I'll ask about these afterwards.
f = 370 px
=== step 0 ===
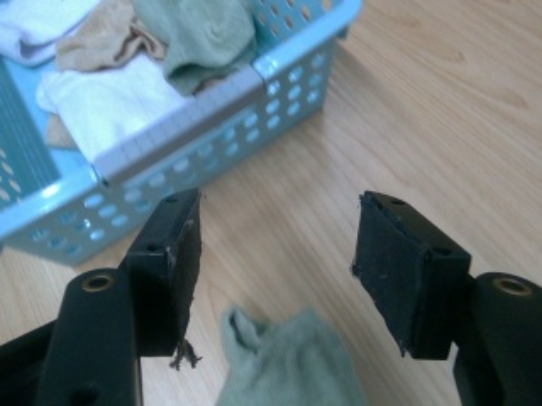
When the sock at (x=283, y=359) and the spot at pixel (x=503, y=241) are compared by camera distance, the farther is the spot at pixel (x=503, y=241).
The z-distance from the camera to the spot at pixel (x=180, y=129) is fifteen centimetres.
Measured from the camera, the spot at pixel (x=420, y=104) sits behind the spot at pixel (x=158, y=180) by six centimetres.
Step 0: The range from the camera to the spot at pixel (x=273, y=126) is twenty-two centimetres.
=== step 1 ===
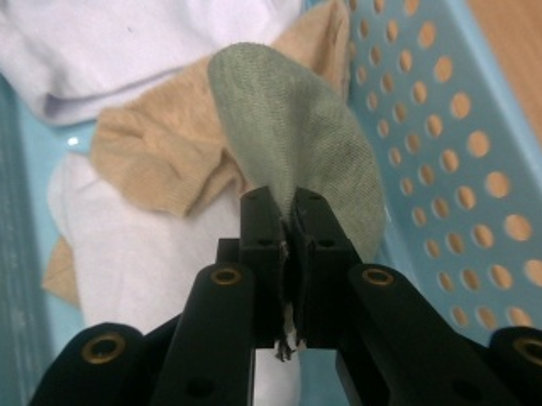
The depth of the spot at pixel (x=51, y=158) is eighteen centimetres.
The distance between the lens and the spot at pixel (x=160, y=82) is eighteen centimetres.
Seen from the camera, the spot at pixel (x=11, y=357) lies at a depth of fifteen centimetres.
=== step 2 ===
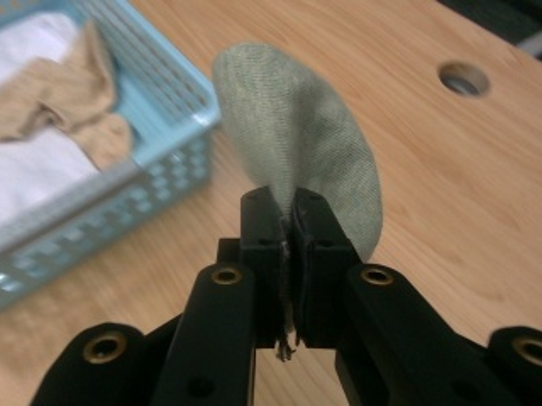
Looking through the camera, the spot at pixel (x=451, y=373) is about five centimetres away.
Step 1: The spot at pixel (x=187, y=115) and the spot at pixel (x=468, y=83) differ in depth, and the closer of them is the spot at pixel (x=468, y=83).
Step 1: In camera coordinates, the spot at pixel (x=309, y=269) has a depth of seven centimetres.
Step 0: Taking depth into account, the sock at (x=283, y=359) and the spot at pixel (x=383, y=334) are six centimetres apart.
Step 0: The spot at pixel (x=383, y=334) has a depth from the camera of nineteen centimetres.
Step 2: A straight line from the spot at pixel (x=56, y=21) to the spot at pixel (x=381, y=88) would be thirty-two centimetres long.
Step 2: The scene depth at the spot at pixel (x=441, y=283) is twenty-six centimetres.
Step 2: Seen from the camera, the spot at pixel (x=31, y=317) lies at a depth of twenty-two centimetres.
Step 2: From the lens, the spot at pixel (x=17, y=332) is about twenty-one centimetres away.
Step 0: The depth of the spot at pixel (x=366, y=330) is nineteen centimetres.
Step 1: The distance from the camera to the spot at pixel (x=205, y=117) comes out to eighteen centimetres.
